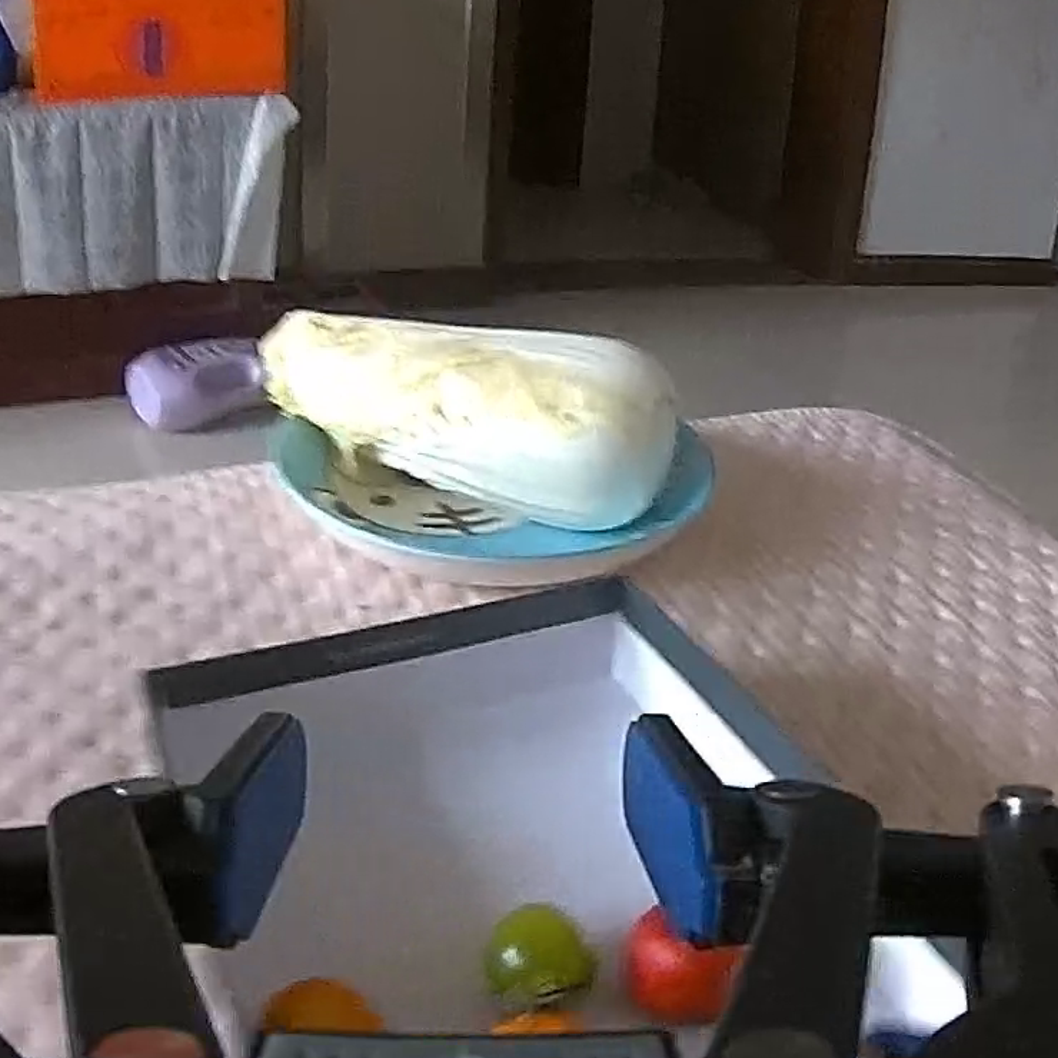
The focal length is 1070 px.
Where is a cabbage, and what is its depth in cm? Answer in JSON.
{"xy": [471, 422], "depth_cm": 45.4}
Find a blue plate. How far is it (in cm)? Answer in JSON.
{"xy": [685, 486], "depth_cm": 47.4}
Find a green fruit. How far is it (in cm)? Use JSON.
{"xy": [538, 951], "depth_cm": 24.8}
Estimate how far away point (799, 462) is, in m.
0.560
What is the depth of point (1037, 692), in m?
0.383
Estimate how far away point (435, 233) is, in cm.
218.4
